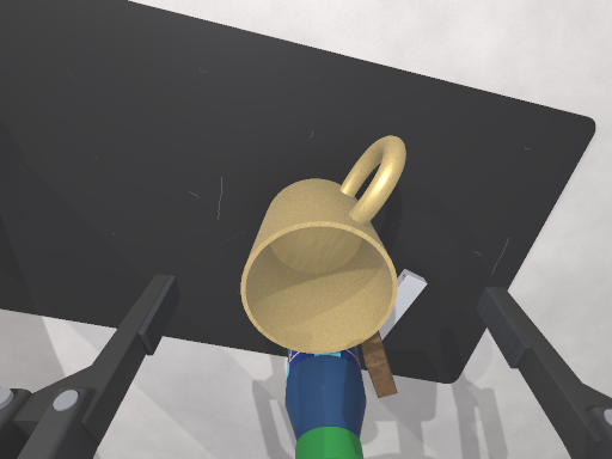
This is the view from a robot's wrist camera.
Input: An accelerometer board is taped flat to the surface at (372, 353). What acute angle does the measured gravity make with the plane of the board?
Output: About 0 degrees
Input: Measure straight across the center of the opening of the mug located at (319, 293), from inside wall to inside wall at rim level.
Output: About 67 mm
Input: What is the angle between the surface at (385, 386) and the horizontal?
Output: About 0 degrees
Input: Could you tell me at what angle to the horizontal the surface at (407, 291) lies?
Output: About 1 degree
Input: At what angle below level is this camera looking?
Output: About 67 degrees
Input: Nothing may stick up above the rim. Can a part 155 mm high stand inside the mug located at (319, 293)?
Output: No
